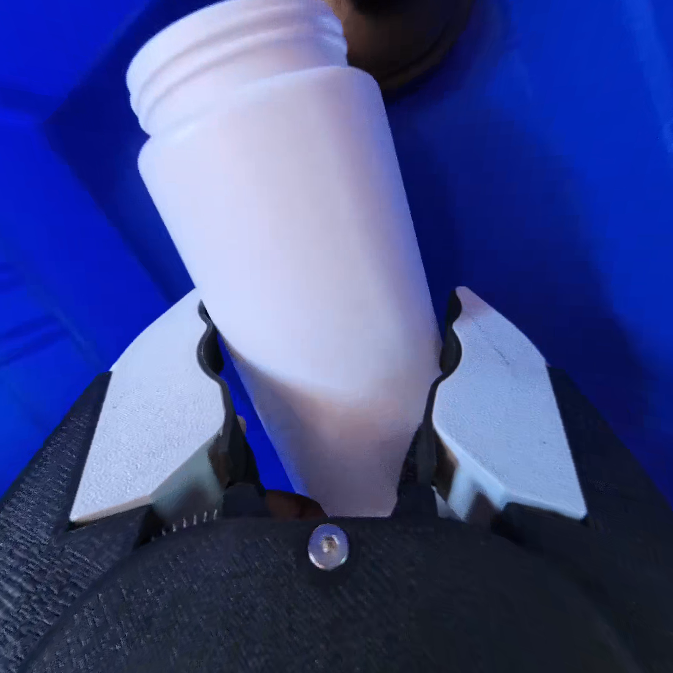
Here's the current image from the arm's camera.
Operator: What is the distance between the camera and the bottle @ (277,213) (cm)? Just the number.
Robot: 7.3
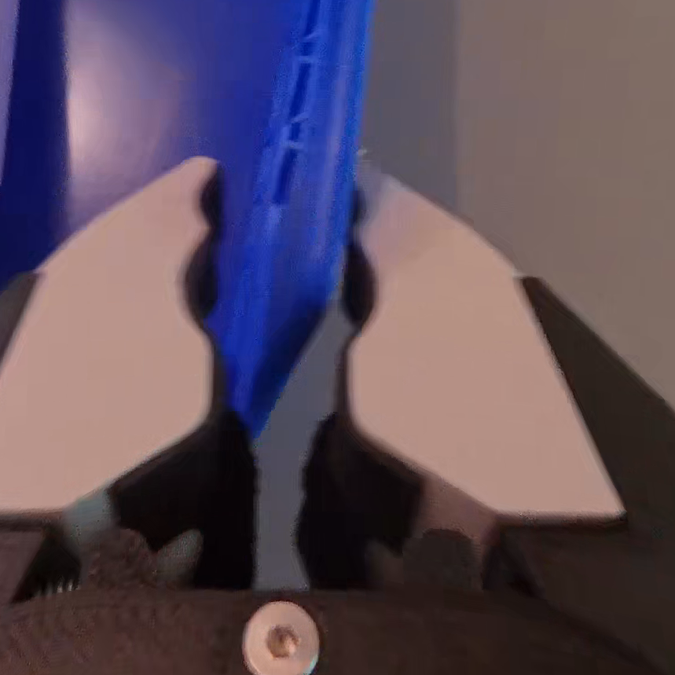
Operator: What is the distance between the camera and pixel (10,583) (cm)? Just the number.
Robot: 6.1
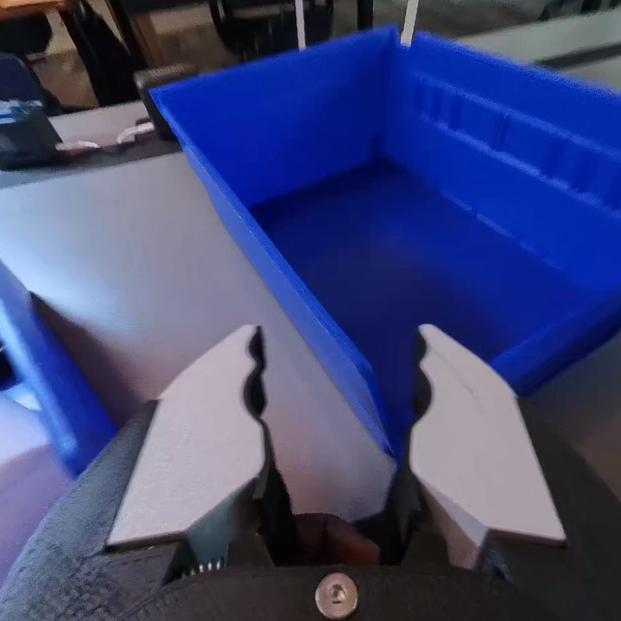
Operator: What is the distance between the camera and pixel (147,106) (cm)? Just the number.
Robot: 45.7
